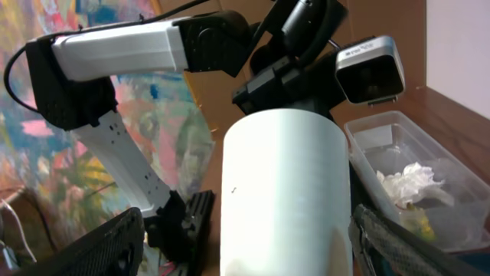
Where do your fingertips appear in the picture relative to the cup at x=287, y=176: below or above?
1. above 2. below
2. below
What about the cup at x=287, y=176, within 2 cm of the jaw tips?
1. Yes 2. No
2. No
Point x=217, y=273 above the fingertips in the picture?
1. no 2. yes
1. no
